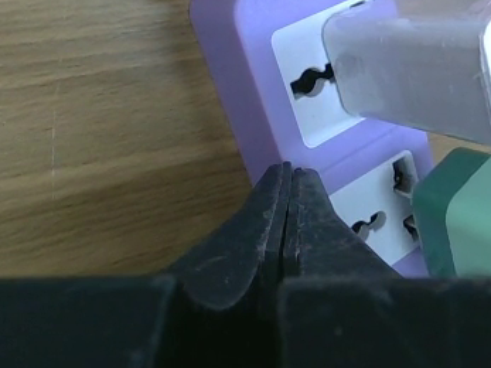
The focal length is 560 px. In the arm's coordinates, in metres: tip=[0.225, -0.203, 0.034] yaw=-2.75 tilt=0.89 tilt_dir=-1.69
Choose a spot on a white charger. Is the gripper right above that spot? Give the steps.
White charger: at (488, 53)
Going straight down, the gripper lands at: (246, 156)
Error right in the picture ≈ 0.011 m
Error up in the picture ≈ 0.033 m
Picture right, in the arm's axes = (cos(yaw), sin(yaw)) = (cos(-2.75), sin(-2.75)) = (-0.924, -0.382)
Picture up, in the arm's axes = (-sin(yaw), cos(yaw)) = (0.382, -0.924)
Move = error right × picture right + error up × picture up = 0.011 × (-0.924, -0.382) + 0.033 × (0.382, -0.924) = (0.002, -0.035) m
Goal = tip + move = (0.225, -0.203) + (0.002, -0.035) = (0.227, -0.238) m
Length of the move = √(0.002² + (-0.035)²) = 0.035 m
Lined up (within 0.02 m)? 0.035 ≥ 0.02, so no
